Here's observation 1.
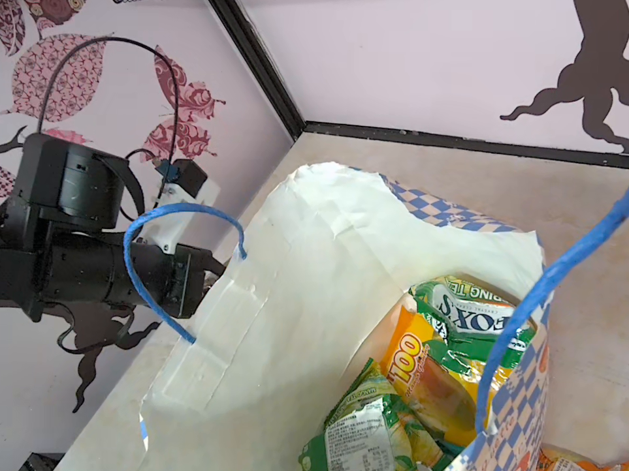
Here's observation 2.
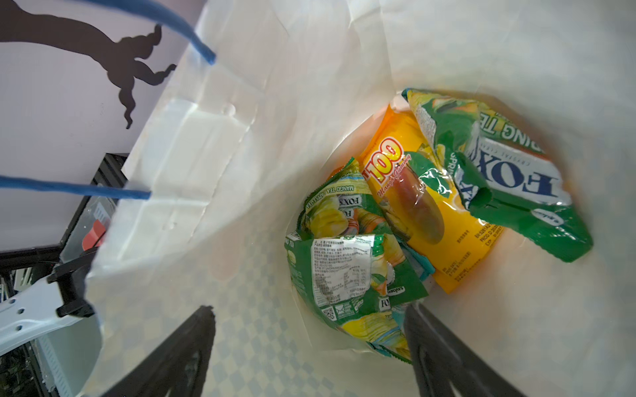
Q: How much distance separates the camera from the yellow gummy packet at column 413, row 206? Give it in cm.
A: Approx. 25.5 centimeters.
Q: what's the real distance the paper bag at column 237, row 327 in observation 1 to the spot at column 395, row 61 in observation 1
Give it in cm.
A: Approx. 51.2 centimeters.
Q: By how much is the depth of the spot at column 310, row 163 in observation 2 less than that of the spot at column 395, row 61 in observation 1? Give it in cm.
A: 44.9 centimeters.
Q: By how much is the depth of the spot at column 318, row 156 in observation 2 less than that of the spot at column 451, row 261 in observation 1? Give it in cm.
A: 13.8 centimeters.
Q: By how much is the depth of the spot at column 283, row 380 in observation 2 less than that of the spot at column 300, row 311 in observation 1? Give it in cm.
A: 23.2 centimeters.
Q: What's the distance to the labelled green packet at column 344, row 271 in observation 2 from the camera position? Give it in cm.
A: Approx. 21.0 centimeters.
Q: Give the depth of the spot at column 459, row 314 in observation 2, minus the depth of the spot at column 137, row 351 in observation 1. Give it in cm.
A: -62.2 centimeters.
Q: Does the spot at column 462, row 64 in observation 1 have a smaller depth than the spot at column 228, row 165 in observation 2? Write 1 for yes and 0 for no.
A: 0
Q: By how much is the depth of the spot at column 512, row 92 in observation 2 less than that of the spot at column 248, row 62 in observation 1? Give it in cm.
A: 73.4 centimeters.
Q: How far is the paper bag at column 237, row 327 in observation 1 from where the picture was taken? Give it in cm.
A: Approx. 37.0 centimeters.
